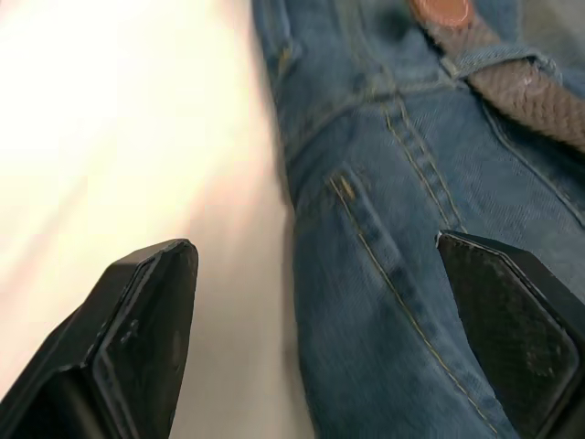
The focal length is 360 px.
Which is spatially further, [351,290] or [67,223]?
[67,223]

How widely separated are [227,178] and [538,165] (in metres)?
0.161

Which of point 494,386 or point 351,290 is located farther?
point 351,290

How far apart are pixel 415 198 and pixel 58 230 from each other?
0.182m

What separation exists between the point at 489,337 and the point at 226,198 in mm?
144

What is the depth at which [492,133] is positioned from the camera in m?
0.180

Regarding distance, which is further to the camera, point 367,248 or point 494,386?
point 367,248

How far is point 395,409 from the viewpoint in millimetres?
118

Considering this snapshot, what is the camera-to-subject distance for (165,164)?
203 millimetres

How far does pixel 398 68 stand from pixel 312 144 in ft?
0.218

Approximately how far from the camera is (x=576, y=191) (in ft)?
0.548

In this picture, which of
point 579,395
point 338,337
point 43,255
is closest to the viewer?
point 579,395

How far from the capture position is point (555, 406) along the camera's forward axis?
0.197 feet

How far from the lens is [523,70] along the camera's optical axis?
7.51 inches

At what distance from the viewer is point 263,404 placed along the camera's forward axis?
0.142 m

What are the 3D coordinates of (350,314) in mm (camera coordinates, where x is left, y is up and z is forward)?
(-22, -37, 134)

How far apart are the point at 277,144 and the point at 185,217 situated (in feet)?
0.218

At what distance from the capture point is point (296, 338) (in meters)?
0.156

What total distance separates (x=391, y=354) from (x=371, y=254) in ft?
0.122

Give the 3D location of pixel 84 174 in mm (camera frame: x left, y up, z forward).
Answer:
(118, 24, 202)

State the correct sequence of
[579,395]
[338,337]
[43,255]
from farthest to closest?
[43,255]
[338,337]
[579,395]

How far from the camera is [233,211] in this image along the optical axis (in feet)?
0.620

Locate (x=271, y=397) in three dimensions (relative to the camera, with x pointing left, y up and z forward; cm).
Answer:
(0.8, -7.4, 14.3)
